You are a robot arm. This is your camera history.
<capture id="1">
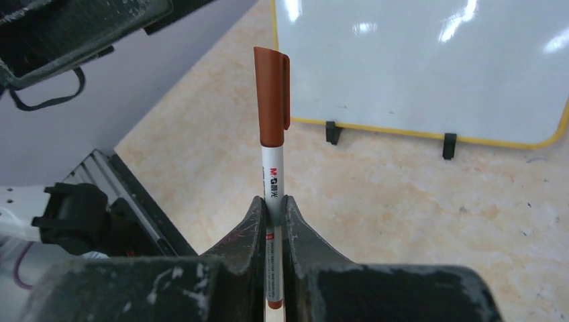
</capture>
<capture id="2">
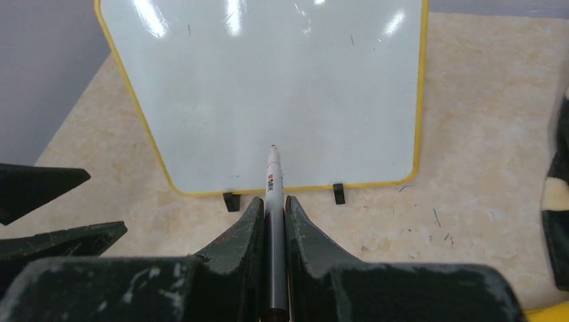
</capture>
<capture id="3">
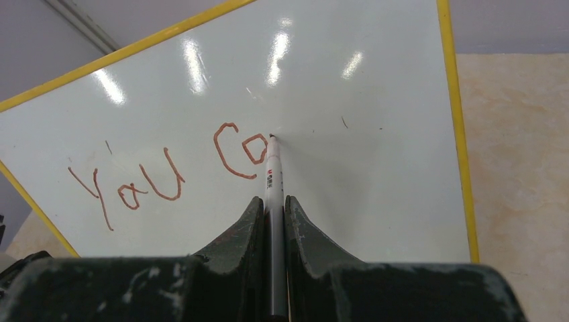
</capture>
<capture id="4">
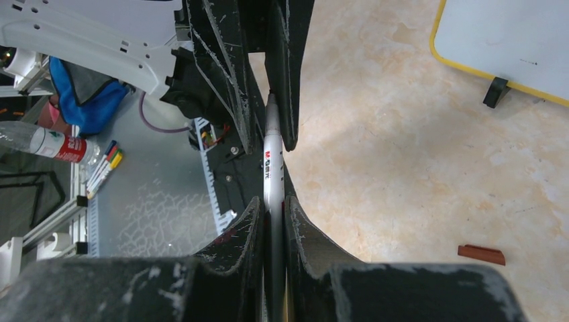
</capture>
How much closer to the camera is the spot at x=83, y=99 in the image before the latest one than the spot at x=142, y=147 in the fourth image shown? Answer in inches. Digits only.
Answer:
18
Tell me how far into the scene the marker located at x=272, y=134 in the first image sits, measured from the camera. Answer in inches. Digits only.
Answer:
5
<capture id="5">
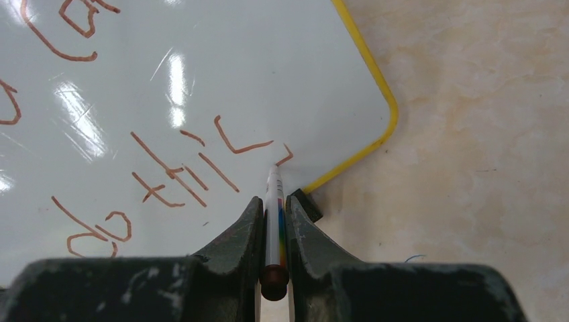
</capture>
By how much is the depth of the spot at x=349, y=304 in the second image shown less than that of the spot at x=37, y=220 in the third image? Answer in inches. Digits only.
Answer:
19
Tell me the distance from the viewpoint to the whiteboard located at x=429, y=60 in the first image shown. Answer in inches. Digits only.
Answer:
13
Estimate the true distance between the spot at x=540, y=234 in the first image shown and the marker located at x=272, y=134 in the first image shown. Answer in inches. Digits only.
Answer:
13
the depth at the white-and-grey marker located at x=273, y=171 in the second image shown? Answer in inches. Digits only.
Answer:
6
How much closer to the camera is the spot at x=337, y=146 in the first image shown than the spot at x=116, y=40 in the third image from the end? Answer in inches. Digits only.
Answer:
8
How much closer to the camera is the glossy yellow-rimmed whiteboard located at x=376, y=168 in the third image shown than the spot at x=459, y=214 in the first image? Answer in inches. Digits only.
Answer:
5
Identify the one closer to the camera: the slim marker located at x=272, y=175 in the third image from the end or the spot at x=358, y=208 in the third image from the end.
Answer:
slim marker located at x=272, y=175 in the third image from the end
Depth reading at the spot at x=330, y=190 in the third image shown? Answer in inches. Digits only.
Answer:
9
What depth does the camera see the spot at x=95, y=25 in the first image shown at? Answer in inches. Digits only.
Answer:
6
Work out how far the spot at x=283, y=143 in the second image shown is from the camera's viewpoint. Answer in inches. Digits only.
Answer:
15
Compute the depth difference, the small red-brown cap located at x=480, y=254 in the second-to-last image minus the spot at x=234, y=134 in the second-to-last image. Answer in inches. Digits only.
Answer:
-8
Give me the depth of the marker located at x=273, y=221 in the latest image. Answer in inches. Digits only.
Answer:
5
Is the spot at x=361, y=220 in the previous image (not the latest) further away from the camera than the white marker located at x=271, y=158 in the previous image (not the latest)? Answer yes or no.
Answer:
Yes
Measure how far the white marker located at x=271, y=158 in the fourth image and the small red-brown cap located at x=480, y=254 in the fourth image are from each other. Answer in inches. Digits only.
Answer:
11
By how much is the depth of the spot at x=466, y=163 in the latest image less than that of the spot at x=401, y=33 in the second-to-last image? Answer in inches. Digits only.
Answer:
8
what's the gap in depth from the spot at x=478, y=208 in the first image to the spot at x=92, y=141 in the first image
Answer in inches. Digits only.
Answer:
14
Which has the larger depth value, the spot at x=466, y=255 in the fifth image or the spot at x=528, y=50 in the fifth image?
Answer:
spot at x=528, y=50 in the fifth image
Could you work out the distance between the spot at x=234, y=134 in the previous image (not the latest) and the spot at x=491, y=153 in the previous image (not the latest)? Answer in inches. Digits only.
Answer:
15
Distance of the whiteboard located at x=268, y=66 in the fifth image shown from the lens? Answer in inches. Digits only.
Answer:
8
